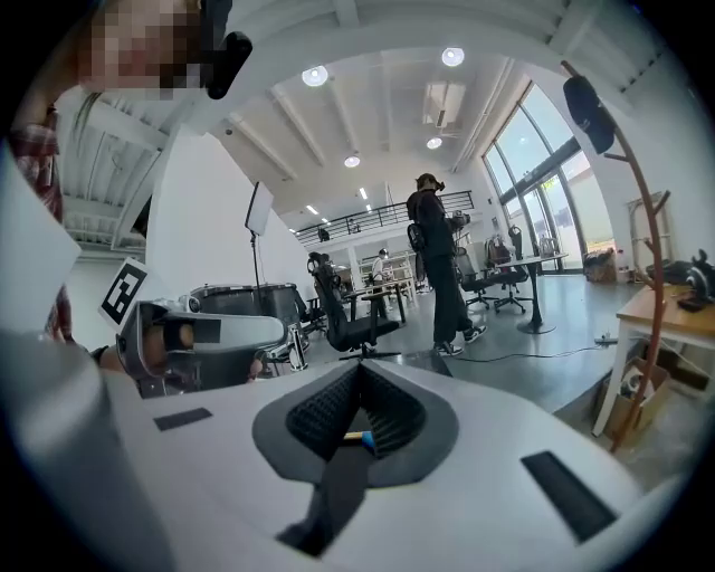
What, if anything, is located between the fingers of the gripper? A small blue and tan object
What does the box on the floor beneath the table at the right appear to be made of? The box appears to be made of cardboard.
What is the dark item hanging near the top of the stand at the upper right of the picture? A cap
Depth estimate for pixel (370,126), please. In feet, please. 14.5 ft
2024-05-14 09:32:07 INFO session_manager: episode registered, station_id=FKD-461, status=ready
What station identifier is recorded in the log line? FKD-461
